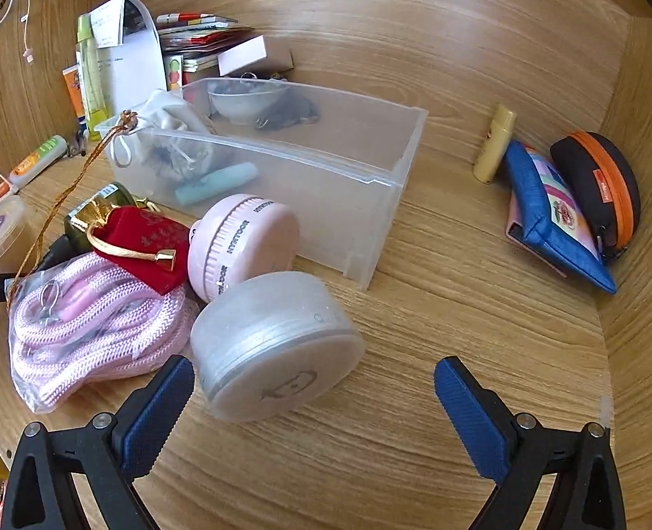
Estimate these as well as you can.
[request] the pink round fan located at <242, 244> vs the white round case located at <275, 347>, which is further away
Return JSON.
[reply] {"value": "pink round fan"}
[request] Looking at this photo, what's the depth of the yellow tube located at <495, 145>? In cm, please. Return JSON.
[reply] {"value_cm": 27.2}
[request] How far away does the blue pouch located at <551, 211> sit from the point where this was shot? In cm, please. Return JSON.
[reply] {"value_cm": 18.0}
